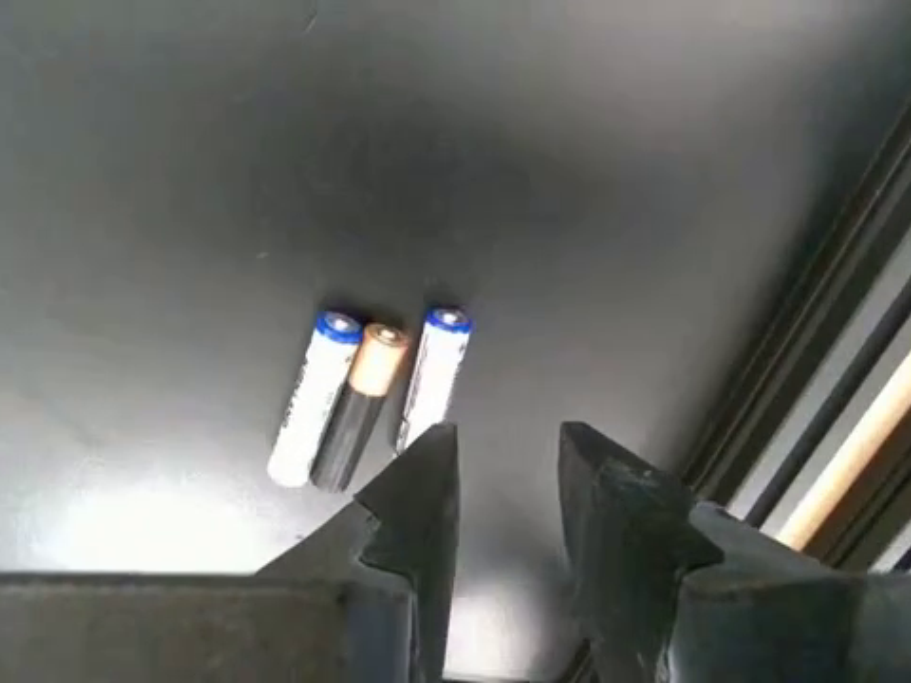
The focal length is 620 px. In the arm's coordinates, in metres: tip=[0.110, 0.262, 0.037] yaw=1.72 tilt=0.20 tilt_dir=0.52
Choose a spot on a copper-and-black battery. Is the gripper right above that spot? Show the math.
Copper-and-black battery: pixel (386, 342)
Spot straight below the gripper: (477, 342)
Gap right in the picture ≈ -0.020 m
Gap up in the picture ≈ 0.005 m
Picture right, in the arm's axes = (cos(yaw), sin(yaw)) = (cos(1.72), sin(1.72)) = (-0.149, 0.989)
Picture up, in the arm's axes = (-sin(yaw), cos(yaw)) = (-0.989, -0.149)
Move = gap right × picture right + gap up × picture up = -0.020 × (-0.149, 0.989) + 0.005 × (-0.989, -0.149) = (-0.002, -0.021) m
Goal = tip + move = (0.110, 0.262) + (-0.002, -0.021) = (0.108, 0.241) m
Distance to move = √((-0.002)² + (-0.021)²) = 0.021 m
Lined up (within 0.02 m)? 0.021 ≥ 0.02, so no
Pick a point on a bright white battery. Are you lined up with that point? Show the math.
Bright white battery: pixel (338, 331)
Spot straight below the gripper: (477, 342)
Gap right in the picture ≈ -0.030 m
Gap up in the picture ≈ 0.009 m
Picture right, in the arm's axes = (cos(yaw), sin(yaw)) = (cos(1.72), sin(1.72)) = (-0.149, 0.989)
Picture up, in the arm's axes = (-sin(yaw), cos(yaw)) = (-0.989, -0.149)
Move = gap right × picture right + gap up × picture up = -0.030 × (-0.149, 0.989) + 0.009 × (-0.989, -0.149) = (-0.004, -0.031) m
Goal = tip + move = (0.110, 0.262) + (-0.004, -0.031) = (0.106, 0.231) m
Distance to move = √((-0.004)² + (-0.031)²) = 0.031 m
Lined up (within 0.02 m)? 0.031 ≥ 0.02, so no
